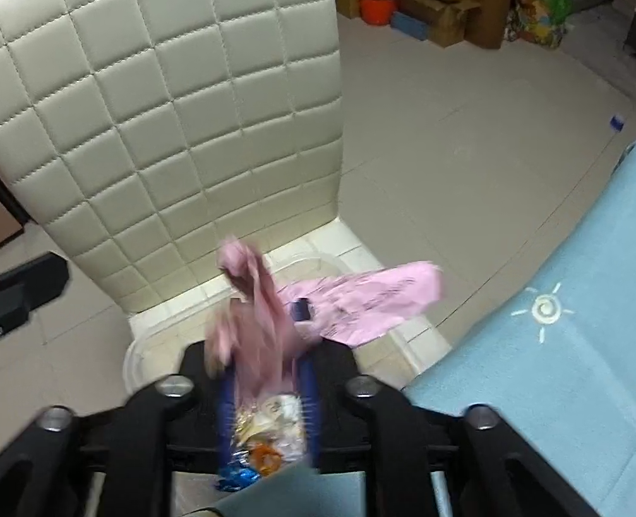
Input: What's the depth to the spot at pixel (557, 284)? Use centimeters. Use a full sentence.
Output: Measured from the camera, the spot at pixel (557, 284) is 24.9cm away.
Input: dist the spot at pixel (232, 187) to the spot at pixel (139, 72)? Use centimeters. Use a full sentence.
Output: A string stretched from the spot at pixel (232, 187) to the spot at pixel (139, 72) would measure 19.5cm.
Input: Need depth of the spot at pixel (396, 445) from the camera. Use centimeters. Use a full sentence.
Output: The distance between the lens and the spot at pixel (396, 445) is 6.8cm.
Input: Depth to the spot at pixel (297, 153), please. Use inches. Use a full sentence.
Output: Seen from the camera, the spot at pixel (297, 153) lies at a depth of 18.9in.
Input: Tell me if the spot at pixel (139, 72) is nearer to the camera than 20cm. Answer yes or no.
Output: no
